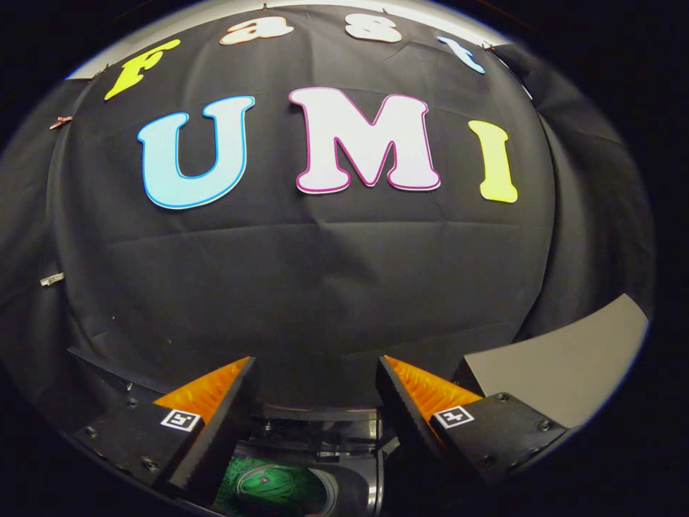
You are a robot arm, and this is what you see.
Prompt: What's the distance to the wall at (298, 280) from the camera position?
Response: 52.6cm

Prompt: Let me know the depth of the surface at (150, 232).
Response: 41.7cm

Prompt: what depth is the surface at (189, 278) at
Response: 46.9cm

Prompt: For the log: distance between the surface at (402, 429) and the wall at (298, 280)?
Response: 46.5cm

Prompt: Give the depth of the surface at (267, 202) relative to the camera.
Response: 46.6cm

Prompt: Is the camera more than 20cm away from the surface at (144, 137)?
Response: yes

